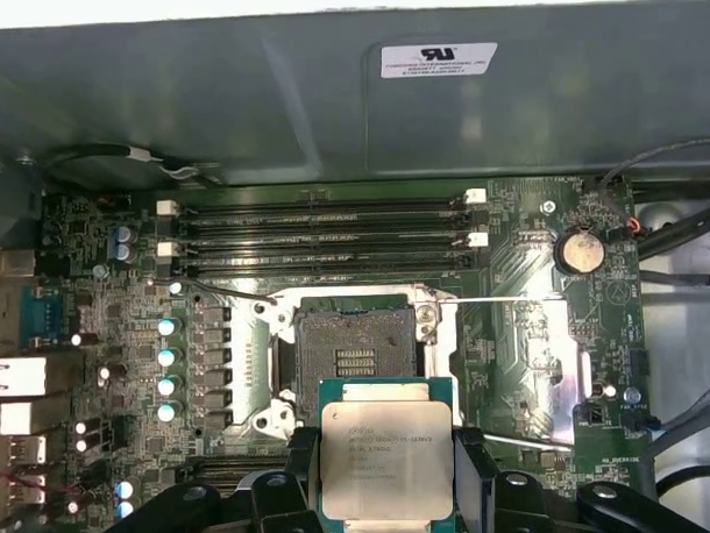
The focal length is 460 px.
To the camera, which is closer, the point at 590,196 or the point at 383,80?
the point at 383,80

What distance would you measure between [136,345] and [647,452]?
24.7cm

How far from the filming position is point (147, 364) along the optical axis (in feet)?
0.76

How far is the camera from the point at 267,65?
126 mm

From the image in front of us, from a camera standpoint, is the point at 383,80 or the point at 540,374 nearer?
the point at 383,80

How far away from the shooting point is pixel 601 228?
23.1 centimetres

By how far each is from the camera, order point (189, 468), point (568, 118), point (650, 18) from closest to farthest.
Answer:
point (650, 18) → point (568, 118) → point (189, 468)

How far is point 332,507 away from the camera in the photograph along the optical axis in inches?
5.90

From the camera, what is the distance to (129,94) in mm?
142

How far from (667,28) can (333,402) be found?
13.6 cm

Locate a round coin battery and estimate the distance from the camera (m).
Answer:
[577, 253], 0.224 m

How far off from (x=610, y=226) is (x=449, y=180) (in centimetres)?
8.4

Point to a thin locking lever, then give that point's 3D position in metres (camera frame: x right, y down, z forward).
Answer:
(511, 298), at (0.078, 0.016, 0.228)

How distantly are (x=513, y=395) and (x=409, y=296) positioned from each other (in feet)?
0.23

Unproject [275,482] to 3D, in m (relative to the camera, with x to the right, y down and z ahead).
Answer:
(-0.019, 0.052, 0.112)

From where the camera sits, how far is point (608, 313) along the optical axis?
0.23 metres

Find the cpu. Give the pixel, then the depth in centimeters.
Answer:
[387,449], 15.0 centimeters

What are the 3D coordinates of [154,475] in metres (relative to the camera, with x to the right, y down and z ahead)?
(-0.098, 0.103, 0.225)

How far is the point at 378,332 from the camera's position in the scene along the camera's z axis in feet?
0.74

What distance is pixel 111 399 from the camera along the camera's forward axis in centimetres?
22.9
